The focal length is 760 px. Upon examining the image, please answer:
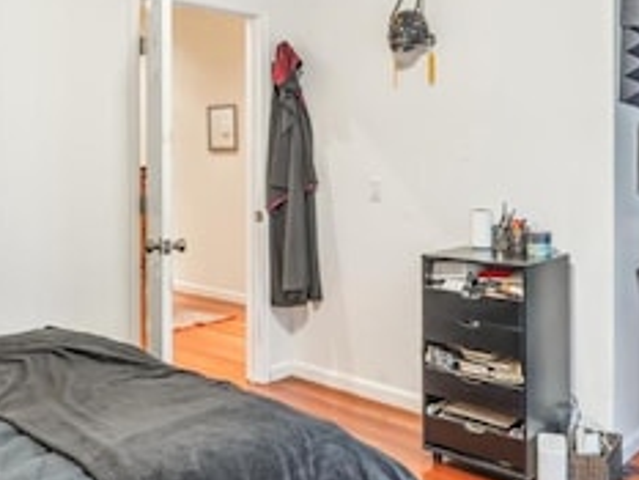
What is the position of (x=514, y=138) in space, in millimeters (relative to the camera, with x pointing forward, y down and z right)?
(3373, -469, 879)

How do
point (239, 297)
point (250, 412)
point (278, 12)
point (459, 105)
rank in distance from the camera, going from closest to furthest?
1. point (250, 412)
2. point (459, 105)
3. point (278, 12)
4. point (239, 297)

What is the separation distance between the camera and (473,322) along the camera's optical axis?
123 inches

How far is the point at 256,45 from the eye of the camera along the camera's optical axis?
4.16 metres

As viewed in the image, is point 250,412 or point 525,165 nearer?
point 250,412

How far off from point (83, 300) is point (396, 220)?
1554mm

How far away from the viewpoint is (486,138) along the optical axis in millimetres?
3476

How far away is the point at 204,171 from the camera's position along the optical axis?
667 cm

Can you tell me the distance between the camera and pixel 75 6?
329 centimetres

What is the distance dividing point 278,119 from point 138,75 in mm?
922

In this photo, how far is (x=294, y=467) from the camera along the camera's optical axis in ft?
5.95

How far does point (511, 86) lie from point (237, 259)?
364 cm

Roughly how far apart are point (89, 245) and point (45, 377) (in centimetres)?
124

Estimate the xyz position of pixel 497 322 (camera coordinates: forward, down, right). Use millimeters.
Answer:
(3052, 308, 709)

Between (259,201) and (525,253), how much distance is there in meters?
1.65

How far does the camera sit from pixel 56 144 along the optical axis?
3.28 meters

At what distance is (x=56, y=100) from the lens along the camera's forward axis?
3.26m

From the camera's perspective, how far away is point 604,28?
301 centimetres

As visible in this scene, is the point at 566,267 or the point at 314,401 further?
the point at 314,401

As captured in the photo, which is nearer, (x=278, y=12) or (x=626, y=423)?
(x=626, y=423)

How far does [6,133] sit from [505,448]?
2.36 metres

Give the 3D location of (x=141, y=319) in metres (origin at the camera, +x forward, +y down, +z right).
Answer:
(3.60, 0.34, -0.81)

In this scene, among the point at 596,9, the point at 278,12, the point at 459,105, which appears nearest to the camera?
the point at 596,9
